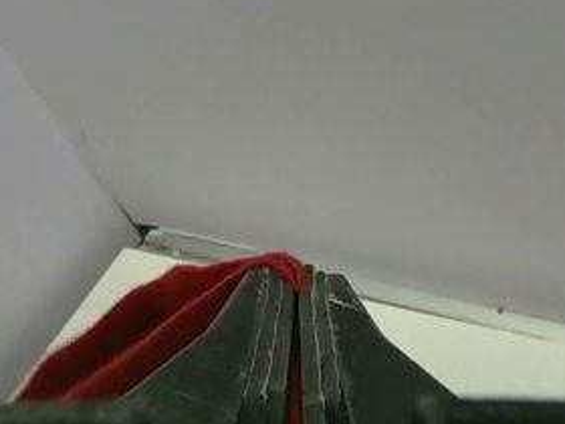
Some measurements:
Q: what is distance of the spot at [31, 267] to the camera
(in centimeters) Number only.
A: 99.1
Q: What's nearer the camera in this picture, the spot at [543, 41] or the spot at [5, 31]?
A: spot at [543, 41]
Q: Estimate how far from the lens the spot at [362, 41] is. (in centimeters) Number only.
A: 59.5
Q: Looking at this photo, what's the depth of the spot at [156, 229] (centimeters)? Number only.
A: 105.4
